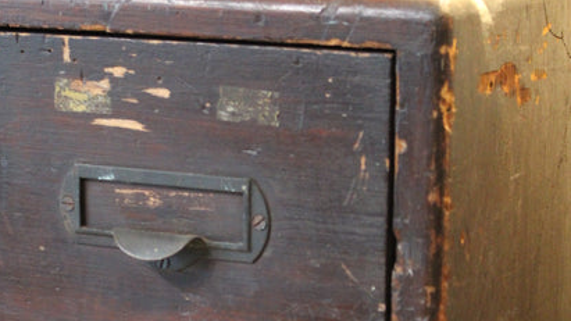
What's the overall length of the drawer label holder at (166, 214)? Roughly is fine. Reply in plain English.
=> Measured end to end, the drawer label holder at (166, 214) is approximately 8 centimeters.
